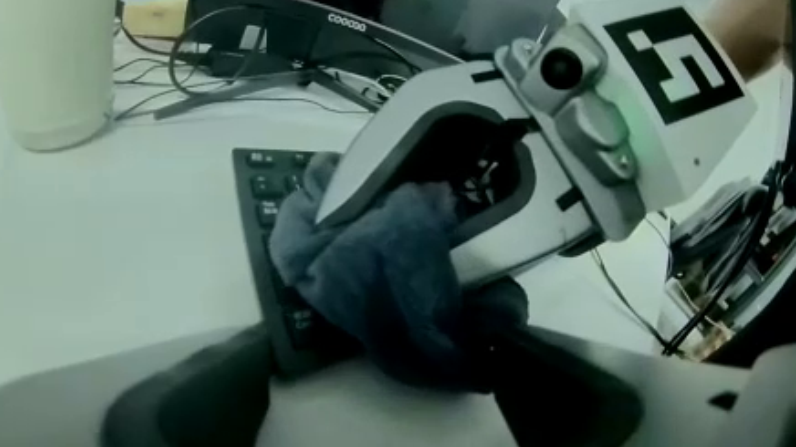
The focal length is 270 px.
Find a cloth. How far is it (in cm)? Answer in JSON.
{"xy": [380, 278], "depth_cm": 10.0}
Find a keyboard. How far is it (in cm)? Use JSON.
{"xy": [303, 340], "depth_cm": 9.8}
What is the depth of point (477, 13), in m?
0.32
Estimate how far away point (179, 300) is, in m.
0.10
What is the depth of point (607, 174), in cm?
11.1
